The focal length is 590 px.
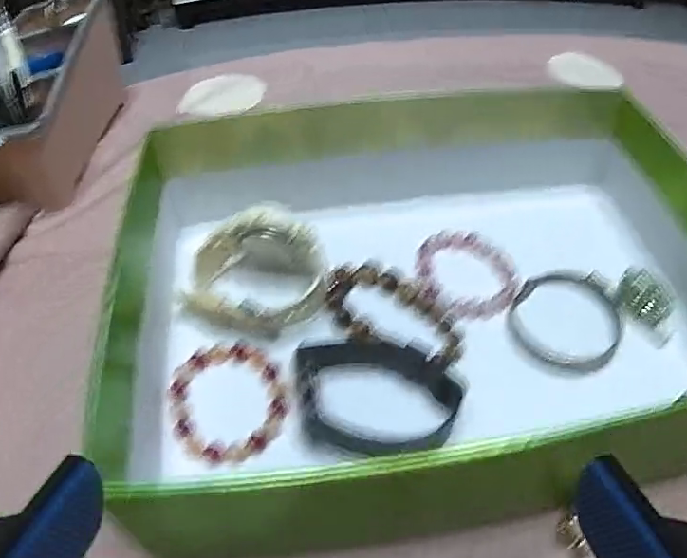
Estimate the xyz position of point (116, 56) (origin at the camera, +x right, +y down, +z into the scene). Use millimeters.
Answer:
(-194, -192, 448)

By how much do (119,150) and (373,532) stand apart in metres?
0.342

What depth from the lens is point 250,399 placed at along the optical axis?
10.16 inches

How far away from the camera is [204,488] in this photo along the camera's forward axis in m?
0.155

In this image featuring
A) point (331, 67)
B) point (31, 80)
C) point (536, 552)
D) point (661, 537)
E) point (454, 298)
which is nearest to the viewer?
point (661, 537)

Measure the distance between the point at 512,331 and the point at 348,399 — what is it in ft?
0.292

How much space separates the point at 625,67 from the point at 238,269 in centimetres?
43.0

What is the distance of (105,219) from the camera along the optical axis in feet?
1.173

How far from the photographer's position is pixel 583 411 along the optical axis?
0.807ft

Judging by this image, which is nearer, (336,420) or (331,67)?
(336,420)

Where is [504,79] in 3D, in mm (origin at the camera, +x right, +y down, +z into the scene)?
(139, -172, 470)

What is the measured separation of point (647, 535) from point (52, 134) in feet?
1.259

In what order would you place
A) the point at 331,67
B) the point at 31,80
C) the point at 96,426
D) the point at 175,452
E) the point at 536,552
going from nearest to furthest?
the point at 96,426
the point at 536,552
the point at 175,452
the point at 31,80
the point at 331,67

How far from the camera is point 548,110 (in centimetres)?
31.6

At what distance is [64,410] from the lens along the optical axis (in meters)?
0.257

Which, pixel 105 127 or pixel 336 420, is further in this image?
pixel 105 127

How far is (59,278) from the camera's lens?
32.1cm

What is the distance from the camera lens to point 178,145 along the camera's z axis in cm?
30.1

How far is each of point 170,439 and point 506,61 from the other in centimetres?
43.3

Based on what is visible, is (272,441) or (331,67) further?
(331,67)

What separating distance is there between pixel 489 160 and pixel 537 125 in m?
0.036

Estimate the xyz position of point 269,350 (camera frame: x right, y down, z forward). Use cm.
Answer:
(-3.6, 3.4, 27.8)

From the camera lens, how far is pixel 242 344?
274 millimetres
